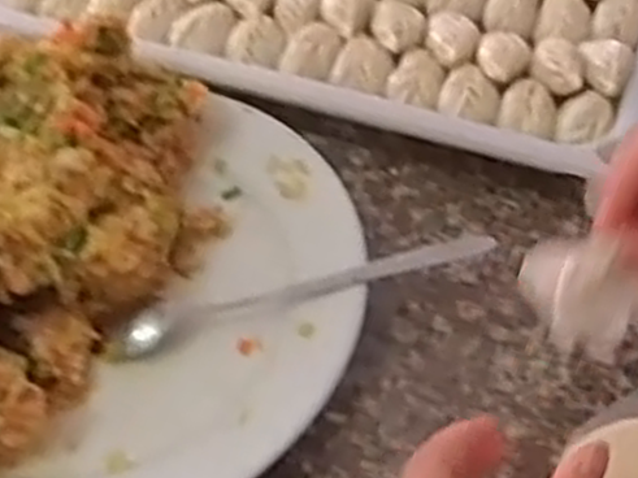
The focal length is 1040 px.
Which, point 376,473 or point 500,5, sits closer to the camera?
point 376,473

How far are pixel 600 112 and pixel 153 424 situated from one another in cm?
25.4

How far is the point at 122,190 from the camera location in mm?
481

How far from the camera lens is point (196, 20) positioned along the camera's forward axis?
56.2 centimetres

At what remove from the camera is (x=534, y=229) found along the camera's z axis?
511 mm

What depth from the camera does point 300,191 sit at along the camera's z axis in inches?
20.20

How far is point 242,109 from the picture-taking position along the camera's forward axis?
546 millimetres

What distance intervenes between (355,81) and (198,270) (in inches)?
4.86

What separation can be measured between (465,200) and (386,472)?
0.15 meters

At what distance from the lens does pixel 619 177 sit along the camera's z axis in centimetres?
36.7

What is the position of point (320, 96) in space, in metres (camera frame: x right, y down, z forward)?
(0.001, -0.071, 0.523)

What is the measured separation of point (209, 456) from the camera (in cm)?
43.9

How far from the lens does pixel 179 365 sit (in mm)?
472

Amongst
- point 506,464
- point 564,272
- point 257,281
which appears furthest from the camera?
point 257,281

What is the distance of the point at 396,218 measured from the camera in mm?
526

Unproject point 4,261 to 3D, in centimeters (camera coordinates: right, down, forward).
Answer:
(-12.8, 0.9, 44.7)

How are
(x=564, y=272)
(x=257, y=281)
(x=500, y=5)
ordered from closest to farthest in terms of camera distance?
(x=564, y=272) < (x=257, y=281) < (x=500, y=5)

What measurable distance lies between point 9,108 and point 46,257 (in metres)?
0.08

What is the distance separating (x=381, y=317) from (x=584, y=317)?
0.13 metres

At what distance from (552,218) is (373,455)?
15.4 cm

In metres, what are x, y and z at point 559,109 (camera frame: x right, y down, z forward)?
(0.122, -0.065, 0.516)

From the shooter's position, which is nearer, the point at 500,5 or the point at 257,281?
the point at 257,281

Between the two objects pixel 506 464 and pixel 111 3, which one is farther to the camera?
pixel 111 3
